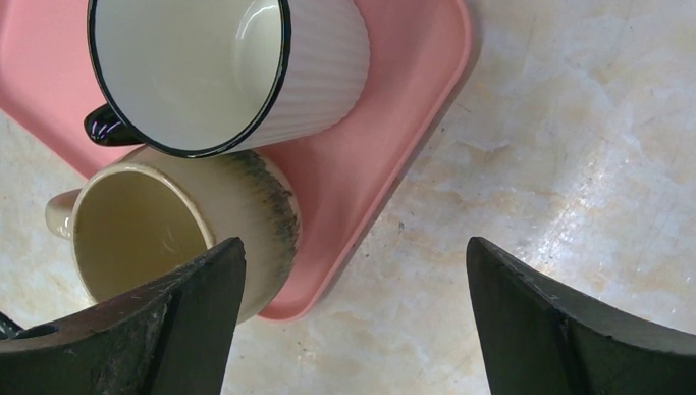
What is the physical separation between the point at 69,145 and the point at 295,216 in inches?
8.02

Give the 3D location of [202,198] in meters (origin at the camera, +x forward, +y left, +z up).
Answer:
(0.184, 0.060, 0.000)

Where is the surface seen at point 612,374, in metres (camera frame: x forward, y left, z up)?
(0.064, -0.039, -0.026)

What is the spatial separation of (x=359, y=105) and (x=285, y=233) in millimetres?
81

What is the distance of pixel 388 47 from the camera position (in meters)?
0.230

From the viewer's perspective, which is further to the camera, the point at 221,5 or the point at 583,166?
the point at 221,5

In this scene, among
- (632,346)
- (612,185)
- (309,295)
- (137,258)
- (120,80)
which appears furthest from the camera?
(309,295)

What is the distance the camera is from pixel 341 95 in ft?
0.688

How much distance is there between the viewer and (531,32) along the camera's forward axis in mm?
205

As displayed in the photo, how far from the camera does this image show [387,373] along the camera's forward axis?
0.893ft

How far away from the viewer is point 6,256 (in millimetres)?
383

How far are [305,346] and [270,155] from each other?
125 millimetres

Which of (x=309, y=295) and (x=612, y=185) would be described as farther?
(x=309, y=295)

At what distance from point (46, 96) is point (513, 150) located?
0.324 m

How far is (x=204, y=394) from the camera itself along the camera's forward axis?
0.111 meters

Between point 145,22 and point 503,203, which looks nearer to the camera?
point 145,22

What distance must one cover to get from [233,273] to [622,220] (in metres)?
0.183

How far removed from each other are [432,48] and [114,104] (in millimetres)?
148

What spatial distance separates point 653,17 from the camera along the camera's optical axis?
186 millimetres

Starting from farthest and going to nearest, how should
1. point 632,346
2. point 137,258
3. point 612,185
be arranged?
1. point 137,258
2. point 612,185
3. point 632,346

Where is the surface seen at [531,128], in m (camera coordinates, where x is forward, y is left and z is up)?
(0.214, -0.091, 0.034)

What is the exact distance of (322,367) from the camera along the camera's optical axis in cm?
28.9

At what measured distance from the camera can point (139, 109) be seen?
7.25 inches
